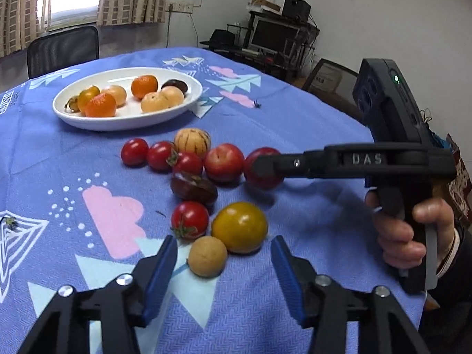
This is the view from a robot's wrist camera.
**Question:** Before I do anything, I need to know how wide the tan round fruit at pixel [206, 259] is.
**Answer:** 0.025 meters

**Question:** Hey, which is nearer the camera, the tan round fruit at pixel [206, 259] or the white plate?
**Answer:** The tan round fruit

**Question:** Please compute the straight-line distance between the tan round fruit at pixel [206, 259] and the white plate at pixel [130, 117].
**Answer:** 0.181 meters

